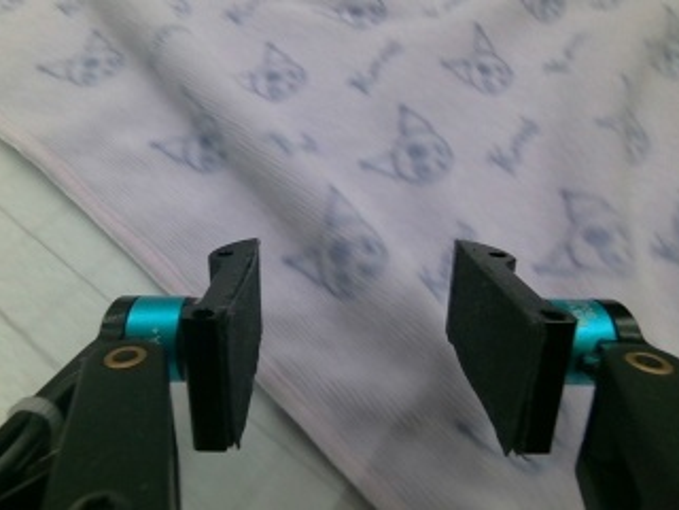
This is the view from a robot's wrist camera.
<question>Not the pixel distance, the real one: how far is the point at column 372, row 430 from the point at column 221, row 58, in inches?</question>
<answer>5.6 in.</answer>
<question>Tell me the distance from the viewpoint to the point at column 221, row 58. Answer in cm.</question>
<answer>17.3 cm.</answer>
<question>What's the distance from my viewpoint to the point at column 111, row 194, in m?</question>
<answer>0.138 m.</answer>
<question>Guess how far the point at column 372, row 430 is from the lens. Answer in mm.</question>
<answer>110 mm.</answer>
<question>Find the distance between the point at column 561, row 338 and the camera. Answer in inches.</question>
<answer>2.8 in.</answer>
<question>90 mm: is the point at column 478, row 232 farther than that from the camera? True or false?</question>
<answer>True.</answer>
